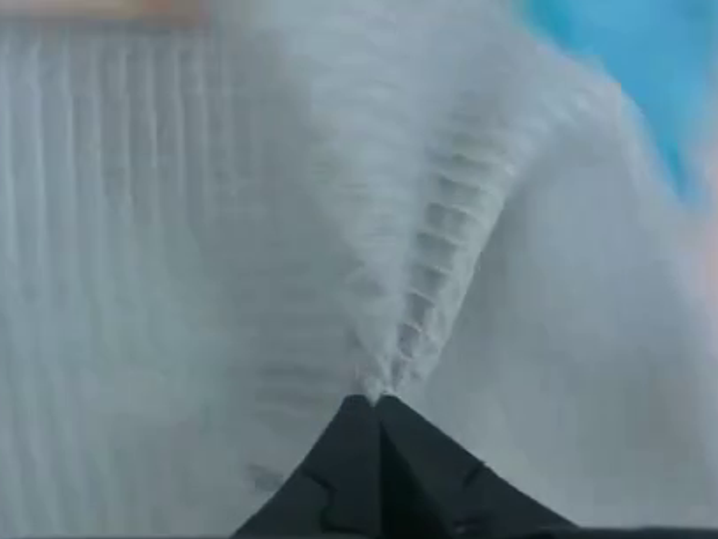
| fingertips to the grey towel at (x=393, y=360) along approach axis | 2.5 inches |
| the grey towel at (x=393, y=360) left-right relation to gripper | Right |
